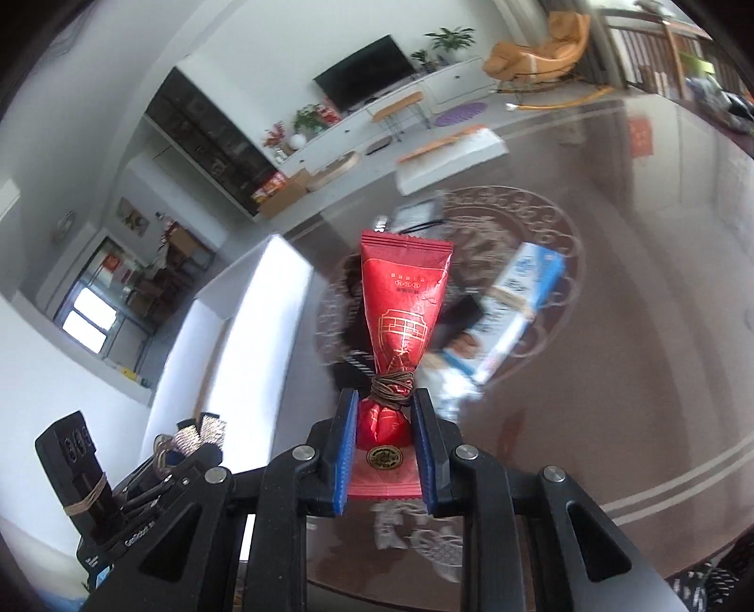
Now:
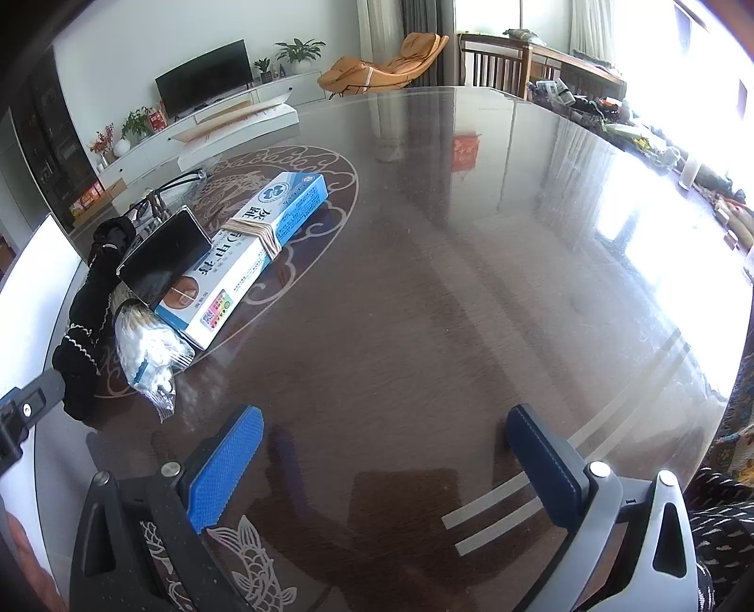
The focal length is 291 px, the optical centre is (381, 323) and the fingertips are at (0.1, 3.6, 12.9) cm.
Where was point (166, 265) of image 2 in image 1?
[446, 321]
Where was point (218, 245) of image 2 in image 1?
[490, 311]
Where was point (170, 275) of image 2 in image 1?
[449, 328]
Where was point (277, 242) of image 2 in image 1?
[534, 312]
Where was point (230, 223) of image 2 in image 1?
[494, 291]
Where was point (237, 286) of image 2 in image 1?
[508, 346]
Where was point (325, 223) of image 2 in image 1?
[562, 293]
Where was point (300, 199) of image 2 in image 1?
[546, 277]
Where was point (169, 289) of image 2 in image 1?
[452, 339]
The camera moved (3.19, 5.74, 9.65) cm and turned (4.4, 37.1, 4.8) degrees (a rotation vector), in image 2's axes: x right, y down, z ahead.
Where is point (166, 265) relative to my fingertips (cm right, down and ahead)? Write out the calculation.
In image 1: (446, 321)
Lens distortion: too large to triangulate
Depth ≈ 13.5 cm
Right of the camera ≈ -12.7 cm
Down from the camera ≈ -3.4 cm
From the fingertips = (right, down, depth) - fingertips = (-12.7, -3.4, 13.5) - (0.1, 3.6, 12.9) = (-12.8, -7.0, 0.6) cm
Would the fingertips close on that exact spot? no
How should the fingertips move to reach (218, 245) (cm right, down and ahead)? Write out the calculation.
In image 1: (490, 311)
Lens distortion: too large to triangulate
Depth ≈ 16.0 cm
Right of the camera ≈ -10.4 cm
Down from the camera ≈ -5.0 cm
From the fingertips = (right, down, depth) - fingertips = (-10.4, -5.0, 16.0) - (0.1, 3.6, 12.9) = (-10.5, -8.6, 3.1) cm
Would the fingertips close on that exact spot? no
